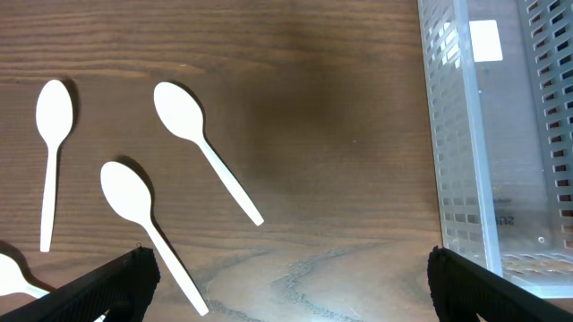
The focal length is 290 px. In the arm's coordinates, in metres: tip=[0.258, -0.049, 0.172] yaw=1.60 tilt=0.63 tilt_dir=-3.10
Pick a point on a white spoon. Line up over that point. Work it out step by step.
White spoon: pixel (177, 107)
Spot straight below the gripper: (290, 230)
Offset right in the picture: about -0.115 m
Offset up in the picture: about 0.119 m
Picture right, in the arm's axes = (cos(yaw), sin(yaw)) = (cos(1.60), sin(1.60)) = (-0.029, 1.000)
Picture up, in the arm's axes = (-sin(yaw), cos(yaw)) = (-1.000, -0.029)
Move = offset right * picture right + offset up * picture up = -0.115 * (-0.029, 1.000) + 0.119 * (-1.000, -0.029) = (-0.116, -0.118) m
Target = tip + move = (0.258, -0.049) + (-0.116, -0.118) = (0.142, -0.167) m
Length of the move = sqrt((-0.116)^2 + (-0.118)^2) = 0.165 m
Already lined up (within 0.02 m)? 0.165 >= 0.02, so no
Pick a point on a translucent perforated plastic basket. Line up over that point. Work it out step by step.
Translucent perforated plastic basket: pixel (498, 41)
Spot straight below the gripper: (290, 230)
Offset right in the picture: about 0.213 m
Offset up in the picture: about 0.191 m
Picture right, in the arm's axes = (cos(yaw), sin(yaw)) = (cos(1.60), sin(1.60)) = (-0.029, 1.000)
Picture up, in the arm's axes = (-sin(yaw), cos(yaw)) = (-1.000, -0.029)
Move = offset right * picture right + offset up * picture up = 0.213 * (-0.029, 1.000) + 0.191 * (-1.000, -0.029) = (-0.197, 0.207) m
Target = tip + move = (0.258, -0.049) + (-0.197, 0.207) = (0.061, 0.158) m
Length of the move = sqrt((-0.197)^2 + 0.207^2) = 0.286 m
Already lined up (within 0.02 m)? 0.286 >= 0.02, so no
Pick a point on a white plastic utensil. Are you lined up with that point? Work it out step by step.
White plastic utensil: pixel (55, 111)
Spot straight below the gripper: (290, 230)
Offset right in the picture: about -0.242 m
Offset up in the picture: about 0.115 m
Picture right, in the arm's axes = (cos(yaw), sin(yaw)) = (cos(1.60), sin(1.60)) = (-0.029, 1.000)
Picture up, in the arm's axes = (-sin(yaw), cos(yaw)) = (-1.000, -0.029)
Move = offset right * picture right + offset up * picture up = -0.242 * (-0.029, 1.000) + 0.115 * (-1.000, -0.029) = (-0.108, -0.245) m
Target = tip + move = (0.258, -0.049) + (-0.108, -0.245) = (0.150, -0.294) m
Length of the move = sqrt((-0.108)^2 + (-0.245)^2) = 0.268 m
Lined up (within 0.02 m)? 0.268 >= 0.02, so no
